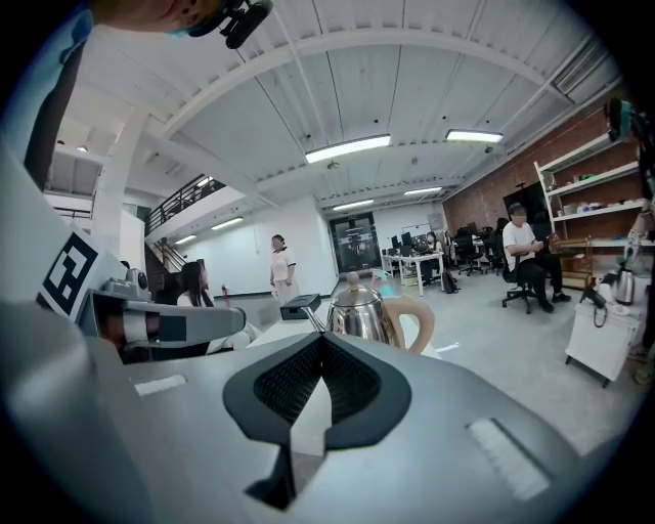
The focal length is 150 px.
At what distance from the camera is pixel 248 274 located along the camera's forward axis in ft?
14.108

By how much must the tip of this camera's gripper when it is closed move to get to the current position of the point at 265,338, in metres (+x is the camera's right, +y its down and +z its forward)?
(-0.233, 0.263, 0.453)

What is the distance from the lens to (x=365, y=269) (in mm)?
4796

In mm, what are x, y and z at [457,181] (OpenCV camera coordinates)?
(4120, -2426, 3658)

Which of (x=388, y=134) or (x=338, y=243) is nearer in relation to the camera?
(x=388, y=134)

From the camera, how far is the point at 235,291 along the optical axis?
4.402 m

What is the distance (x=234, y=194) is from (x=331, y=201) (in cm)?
270.6

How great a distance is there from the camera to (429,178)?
3781 mm

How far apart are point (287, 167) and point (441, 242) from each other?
3.600 metres

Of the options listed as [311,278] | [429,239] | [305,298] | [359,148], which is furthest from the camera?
[311,278]

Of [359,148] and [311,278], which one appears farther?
[311,278]

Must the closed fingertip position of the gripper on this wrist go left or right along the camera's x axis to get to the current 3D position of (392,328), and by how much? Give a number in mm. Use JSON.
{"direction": "right", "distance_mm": 122}

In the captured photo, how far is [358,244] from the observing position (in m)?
4.835

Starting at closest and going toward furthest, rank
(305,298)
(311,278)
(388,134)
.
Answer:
(305,298) → (388,134) → (311,278)

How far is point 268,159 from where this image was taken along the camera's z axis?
228.2cm

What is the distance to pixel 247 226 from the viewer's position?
4270mm

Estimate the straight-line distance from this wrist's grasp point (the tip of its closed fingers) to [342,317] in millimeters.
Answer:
149

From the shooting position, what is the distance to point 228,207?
321.3cm

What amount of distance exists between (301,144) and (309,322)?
2.540 meters

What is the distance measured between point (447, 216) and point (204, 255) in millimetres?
8538

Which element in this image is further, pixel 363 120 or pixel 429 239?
pixel 429 239

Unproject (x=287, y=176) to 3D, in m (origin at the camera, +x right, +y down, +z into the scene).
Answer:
(-0.756, -1.627, 2.783)

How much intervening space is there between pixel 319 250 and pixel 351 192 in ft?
6.724

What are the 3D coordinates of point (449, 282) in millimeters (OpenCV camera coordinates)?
(2281, 433, 2391)

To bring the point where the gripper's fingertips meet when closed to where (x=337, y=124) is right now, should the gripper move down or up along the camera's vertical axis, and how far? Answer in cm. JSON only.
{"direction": "up", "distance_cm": 194.5}

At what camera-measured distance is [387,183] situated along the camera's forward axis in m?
4.012

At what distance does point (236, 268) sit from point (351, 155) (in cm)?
429.1
